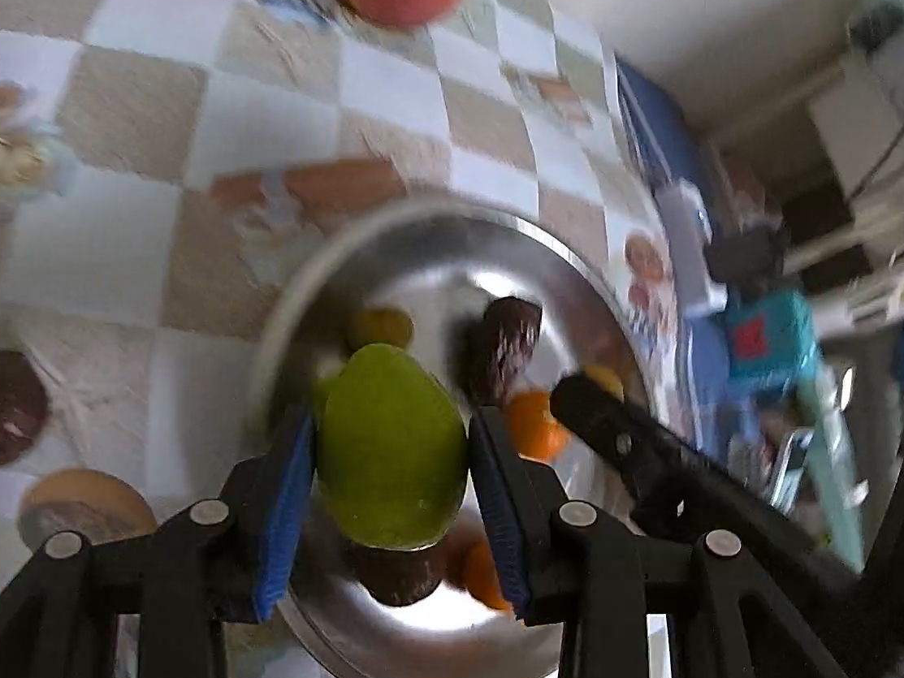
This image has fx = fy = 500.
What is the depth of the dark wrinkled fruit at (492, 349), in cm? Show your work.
Physical span ≈ 3.0 cm
Endpoints: (470, 342), (529, 361)
Span in the image = √((529 - 470)² + (361 - 342)²) = 62 px
Distance = focal length × physical span / span in the image = 500 × 3.0 / 62 = 24.2 cm
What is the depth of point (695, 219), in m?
0.387
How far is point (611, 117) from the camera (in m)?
0.416
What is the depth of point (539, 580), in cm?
6.4
